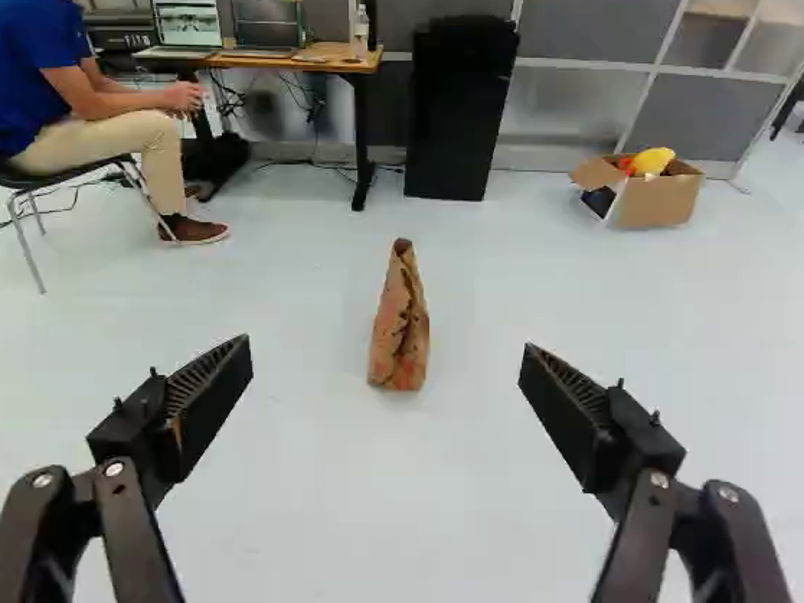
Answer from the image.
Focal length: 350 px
> How long would a straight line from the bag to the tall black case be (centimetres)? No need to be exact. Tell me briefly.
About 120 centimeters.
> Along the viewing direction, how far away is the desk (centimetres)? No need to be exact. Tell me briefly.
Looks like 141 centimeters.
> Give your best guess for how wide the tall black case is. Measure in centimetres. No need to be exact. Tell me briefly.
roughly 43 centimeters
